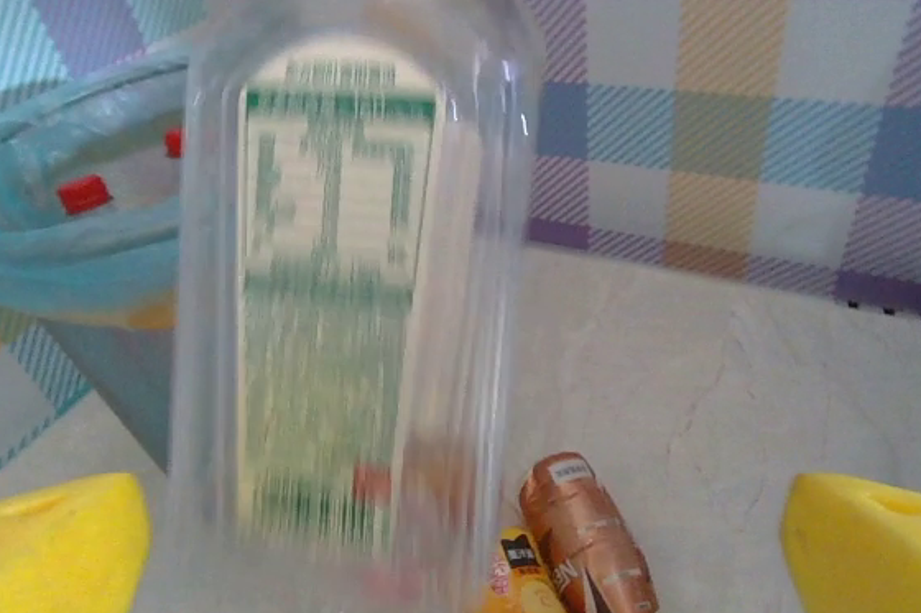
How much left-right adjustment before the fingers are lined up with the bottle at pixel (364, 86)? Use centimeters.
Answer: 1.4 cm left.
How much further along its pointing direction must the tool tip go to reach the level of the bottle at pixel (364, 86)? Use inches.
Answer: About 0.9 in.
